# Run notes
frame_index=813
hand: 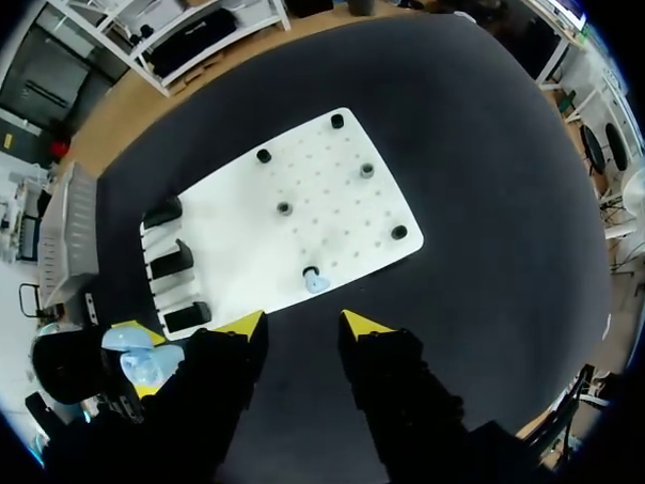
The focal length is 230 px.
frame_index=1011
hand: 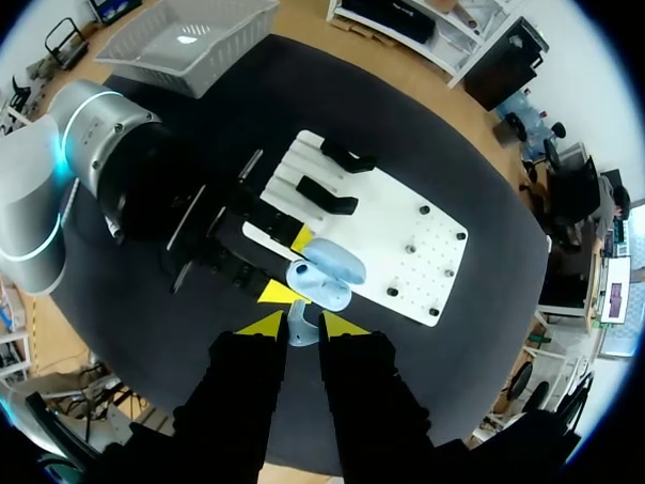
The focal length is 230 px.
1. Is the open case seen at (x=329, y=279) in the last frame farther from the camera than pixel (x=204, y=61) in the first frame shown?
Nope
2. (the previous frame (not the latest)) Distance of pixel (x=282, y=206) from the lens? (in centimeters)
19.3 centimetres
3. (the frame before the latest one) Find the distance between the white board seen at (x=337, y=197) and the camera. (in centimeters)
19.7 centimetres
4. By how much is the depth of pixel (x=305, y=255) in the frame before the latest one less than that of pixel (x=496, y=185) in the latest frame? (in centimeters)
14.7 centimetres
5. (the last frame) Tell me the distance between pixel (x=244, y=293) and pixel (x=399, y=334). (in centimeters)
21.4 centimetres
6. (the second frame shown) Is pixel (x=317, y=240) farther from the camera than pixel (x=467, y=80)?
Nope
